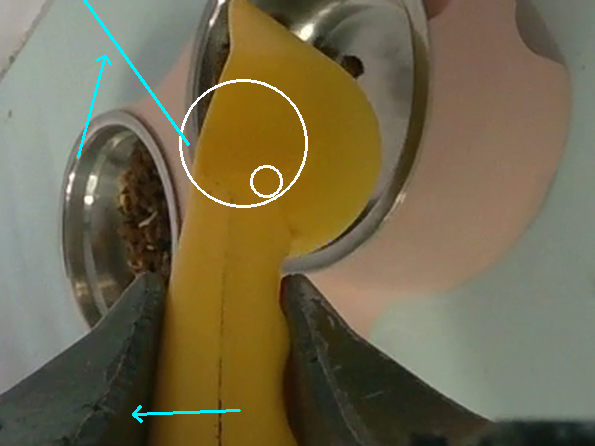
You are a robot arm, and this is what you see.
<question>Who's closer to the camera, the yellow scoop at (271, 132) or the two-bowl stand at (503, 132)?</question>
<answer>yellow scoop</answer>
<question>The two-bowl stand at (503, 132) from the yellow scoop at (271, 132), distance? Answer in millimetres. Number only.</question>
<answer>100</answer>
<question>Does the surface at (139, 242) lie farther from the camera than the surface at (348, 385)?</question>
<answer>Yes.</answer>
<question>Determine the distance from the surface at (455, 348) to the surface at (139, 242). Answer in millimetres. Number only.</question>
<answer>177</answer>
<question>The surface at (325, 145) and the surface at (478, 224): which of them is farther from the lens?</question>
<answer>surface at (478, 224)</answer>
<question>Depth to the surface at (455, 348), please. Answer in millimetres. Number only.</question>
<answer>285</answer>
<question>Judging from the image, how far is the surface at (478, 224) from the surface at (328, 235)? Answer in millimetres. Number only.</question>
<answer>96</answer>
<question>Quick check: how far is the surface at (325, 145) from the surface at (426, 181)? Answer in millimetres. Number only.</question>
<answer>66</answer>
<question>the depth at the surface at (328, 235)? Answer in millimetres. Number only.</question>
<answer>173</answer>
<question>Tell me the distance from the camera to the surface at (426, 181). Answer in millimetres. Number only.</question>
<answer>231</answer>
